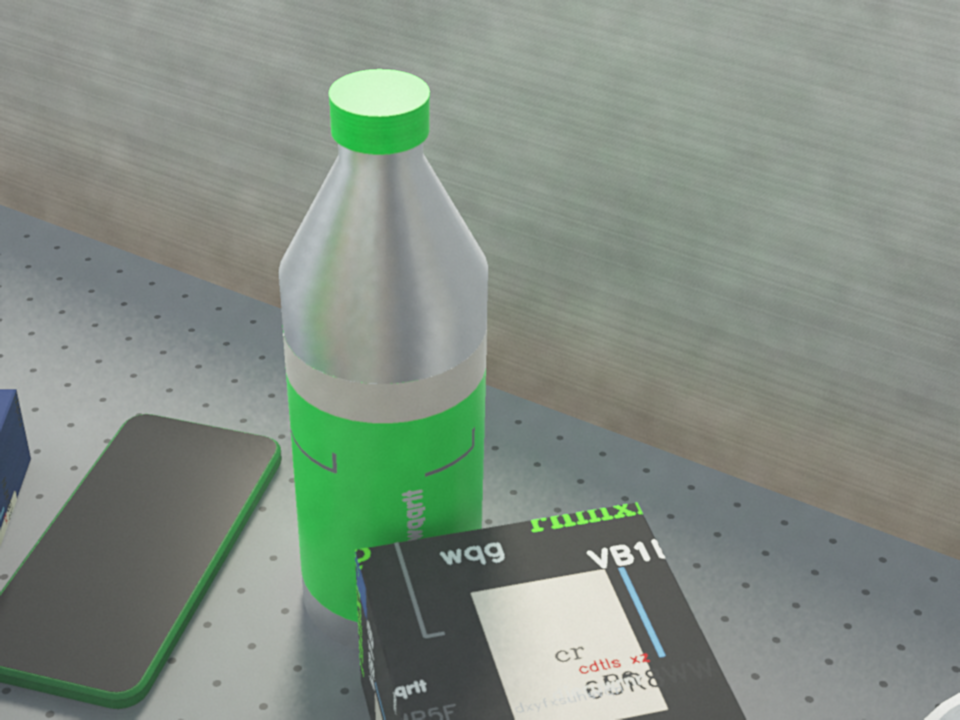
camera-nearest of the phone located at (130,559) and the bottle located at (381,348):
The bottle
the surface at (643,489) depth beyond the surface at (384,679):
15.5 cm
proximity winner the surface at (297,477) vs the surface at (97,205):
The surface at (297,477)
